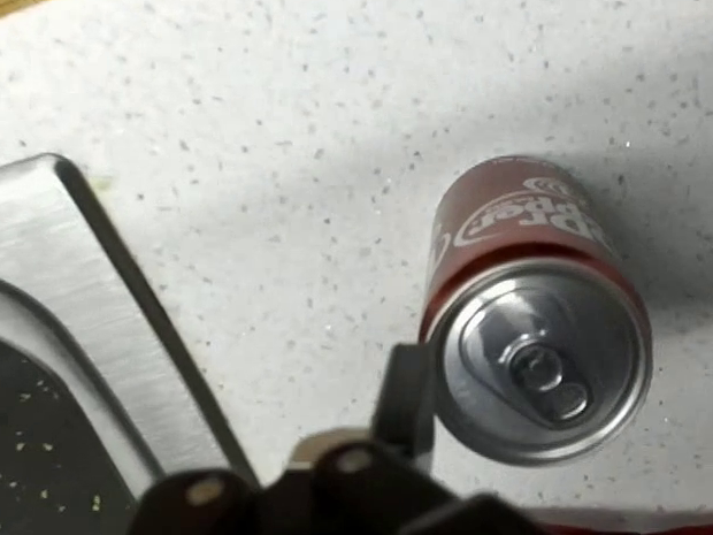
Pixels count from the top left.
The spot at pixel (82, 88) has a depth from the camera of 11.1 inches.
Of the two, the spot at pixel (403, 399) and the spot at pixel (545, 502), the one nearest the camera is the spot at pixel (403, 399).
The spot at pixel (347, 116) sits 10.9 inches from the camera.
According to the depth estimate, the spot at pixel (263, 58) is 10.7 inches from the camera.
